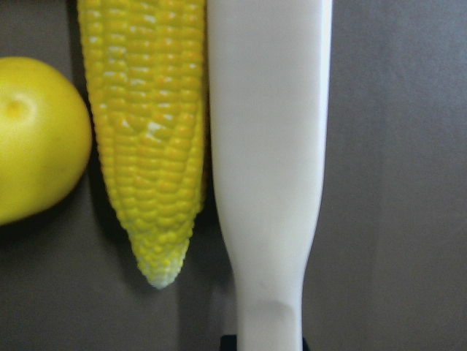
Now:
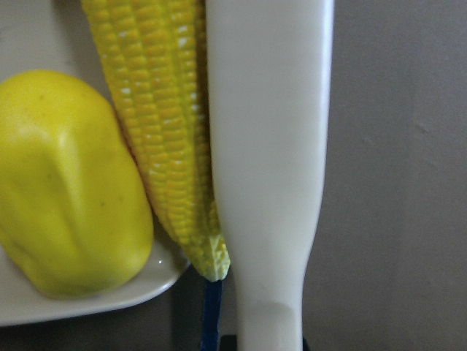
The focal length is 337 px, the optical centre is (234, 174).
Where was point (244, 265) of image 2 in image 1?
moved
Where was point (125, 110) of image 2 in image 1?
moved
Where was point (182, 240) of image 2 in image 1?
moved
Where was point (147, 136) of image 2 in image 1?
moved
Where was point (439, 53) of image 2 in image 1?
out of view
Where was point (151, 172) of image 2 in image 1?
moved
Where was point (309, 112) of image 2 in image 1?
moved
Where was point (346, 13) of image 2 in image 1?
out of view
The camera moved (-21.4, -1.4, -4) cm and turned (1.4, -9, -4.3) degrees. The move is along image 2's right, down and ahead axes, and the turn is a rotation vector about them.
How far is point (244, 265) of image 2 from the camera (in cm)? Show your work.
Match in image 1: it moved, so can't triangulate
Depth by eye: about 11.9 cm
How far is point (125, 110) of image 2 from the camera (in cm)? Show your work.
Match in image 1: it moved, so can't triangulate
Depth by eye: about 12.7 cm
